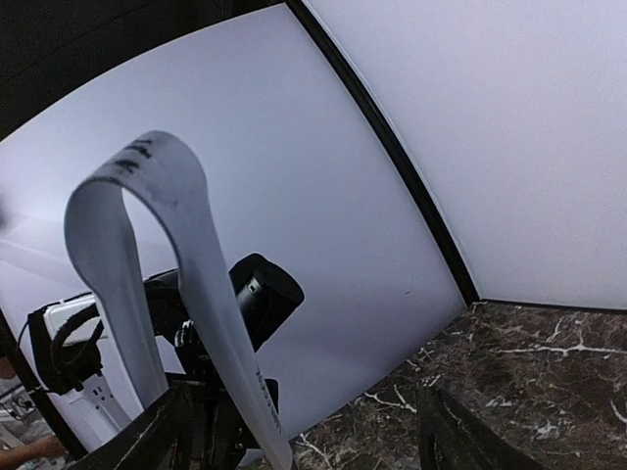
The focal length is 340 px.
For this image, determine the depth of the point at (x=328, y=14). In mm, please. 711 millimetres
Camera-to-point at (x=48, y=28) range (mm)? 1751 millimetres
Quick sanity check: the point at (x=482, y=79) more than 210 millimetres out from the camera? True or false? true
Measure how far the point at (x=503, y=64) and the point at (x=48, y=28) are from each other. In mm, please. 3005 millimetres
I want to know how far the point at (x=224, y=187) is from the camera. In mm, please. 688 millimetres
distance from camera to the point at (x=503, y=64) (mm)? 410 millimetres
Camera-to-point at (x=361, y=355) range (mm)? 717 millimetres
